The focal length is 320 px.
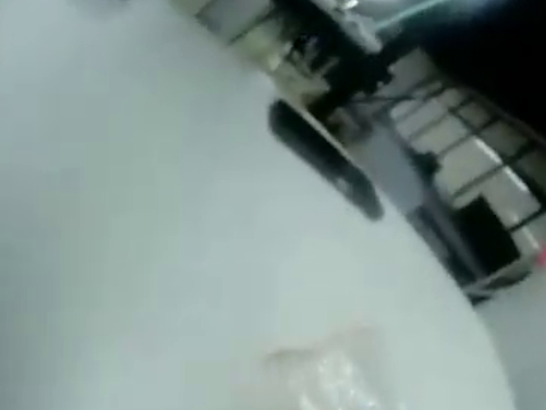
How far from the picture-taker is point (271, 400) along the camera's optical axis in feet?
0.356

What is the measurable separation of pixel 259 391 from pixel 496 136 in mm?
4497

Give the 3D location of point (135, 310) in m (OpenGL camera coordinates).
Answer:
(-0.046, -0.033, -0.095)

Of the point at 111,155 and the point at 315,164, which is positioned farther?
the point at 315,164

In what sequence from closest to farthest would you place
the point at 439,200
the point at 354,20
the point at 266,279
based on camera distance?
the point at 266,279, the point at 354,20, the point at 439,200

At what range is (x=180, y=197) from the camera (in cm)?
14.8

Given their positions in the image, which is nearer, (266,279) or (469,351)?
(266,279)

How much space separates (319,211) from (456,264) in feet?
7.191

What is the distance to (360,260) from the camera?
263mm

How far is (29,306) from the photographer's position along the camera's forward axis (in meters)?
0.069

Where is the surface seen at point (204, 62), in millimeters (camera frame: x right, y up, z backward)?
(-67, 141, -288)

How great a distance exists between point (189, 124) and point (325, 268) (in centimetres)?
12.9

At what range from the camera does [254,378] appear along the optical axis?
4.34 inches

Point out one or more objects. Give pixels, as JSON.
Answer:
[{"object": "clear crinkly plastic bag", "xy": [342, 392]}]

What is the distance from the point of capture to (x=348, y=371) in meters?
0.154

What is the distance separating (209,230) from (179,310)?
1.87 inches

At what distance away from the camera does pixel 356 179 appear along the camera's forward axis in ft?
1.234

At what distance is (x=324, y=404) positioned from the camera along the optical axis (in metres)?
0.126
